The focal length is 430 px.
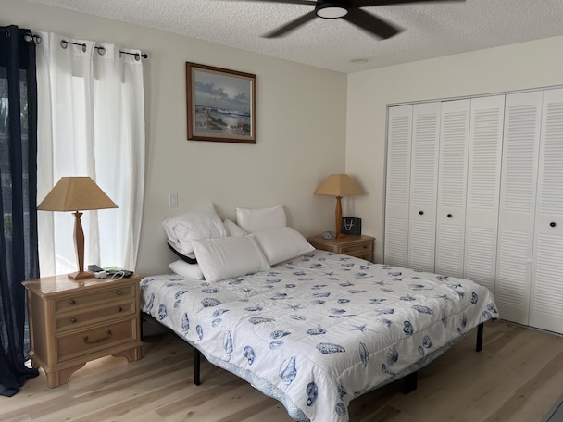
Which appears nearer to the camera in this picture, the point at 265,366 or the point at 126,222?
the point at 265,366

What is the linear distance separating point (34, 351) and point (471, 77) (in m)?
4.10

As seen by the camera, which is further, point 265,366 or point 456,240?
point 456,240

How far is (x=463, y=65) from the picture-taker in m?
3.93

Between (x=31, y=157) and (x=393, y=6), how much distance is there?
253 centimetres

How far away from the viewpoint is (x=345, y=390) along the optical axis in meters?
1.94

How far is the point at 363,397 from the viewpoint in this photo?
2614 mm

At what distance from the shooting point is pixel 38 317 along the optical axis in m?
2.74

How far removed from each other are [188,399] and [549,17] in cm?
348

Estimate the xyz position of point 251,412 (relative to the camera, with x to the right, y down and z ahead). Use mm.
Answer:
(-171, 1149, 2456)

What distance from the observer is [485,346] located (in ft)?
11.0

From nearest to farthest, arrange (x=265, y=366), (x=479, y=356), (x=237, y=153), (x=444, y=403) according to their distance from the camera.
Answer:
1. (x=265, y=366)
2. (x=444, y=403)
3. (x=479, y=356)
4. (x=237, y=153)

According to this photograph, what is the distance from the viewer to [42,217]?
287cm

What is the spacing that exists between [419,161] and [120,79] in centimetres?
286

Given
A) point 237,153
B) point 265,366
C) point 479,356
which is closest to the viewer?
point 265,366

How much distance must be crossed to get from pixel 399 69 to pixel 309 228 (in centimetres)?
188

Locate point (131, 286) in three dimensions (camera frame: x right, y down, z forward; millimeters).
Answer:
(-1035, 519, 2978)

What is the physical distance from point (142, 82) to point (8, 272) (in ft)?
5.26

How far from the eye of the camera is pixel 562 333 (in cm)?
353

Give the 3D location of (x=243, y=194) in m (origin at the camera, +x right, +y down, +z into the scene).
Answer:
(-0.35, -0.15, 4.02)

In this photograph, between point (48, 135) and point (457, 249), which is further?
point (457, 249)

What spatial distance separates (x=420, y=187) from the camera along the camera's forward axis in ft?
14.3

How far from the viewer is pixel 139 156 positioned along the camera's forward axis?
3.29m
